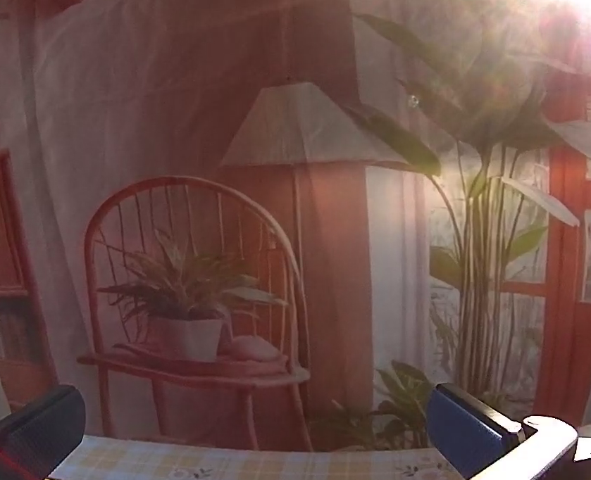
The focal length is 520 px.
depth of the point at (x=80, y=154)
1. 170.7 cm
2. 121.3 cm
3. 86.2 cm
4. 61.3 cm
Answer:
3.
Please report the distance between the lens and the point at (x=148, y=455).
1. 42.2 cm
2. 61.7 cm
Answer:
2.
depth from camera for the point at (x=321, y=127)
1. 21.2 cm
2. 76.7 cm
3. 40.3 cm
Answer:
2.
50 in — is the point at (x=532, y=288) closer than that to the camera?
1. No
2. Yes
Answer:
2.
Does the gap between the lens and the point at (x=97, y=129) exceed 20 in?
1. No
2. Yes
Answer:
2.
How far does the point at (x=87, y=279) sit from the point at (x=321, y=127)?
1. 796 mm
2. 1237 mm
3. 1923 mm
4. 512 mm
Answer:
4.
